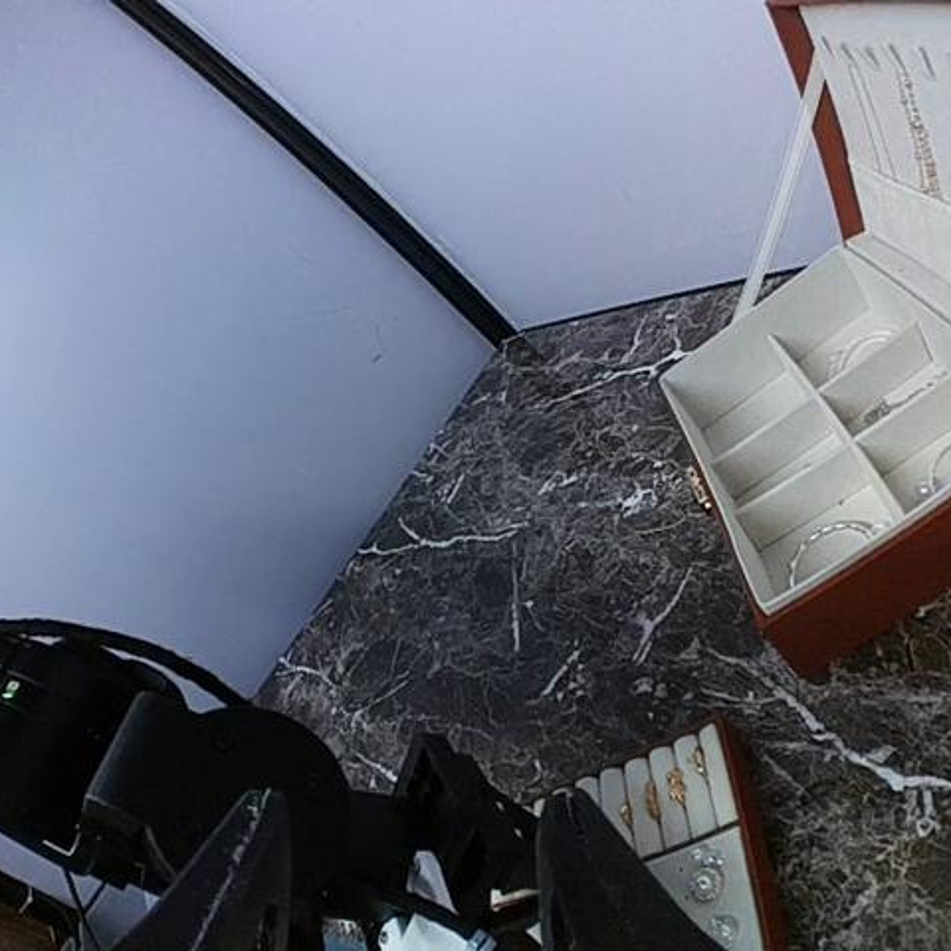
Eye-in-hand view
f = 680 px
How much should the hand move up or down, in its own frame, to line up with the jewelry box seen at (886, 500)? 0.043 m down.
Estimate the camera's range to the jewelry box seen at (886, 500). Around 0.278 m.
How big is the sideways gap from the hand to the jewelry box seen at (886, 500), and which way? 0.233 m to the right.
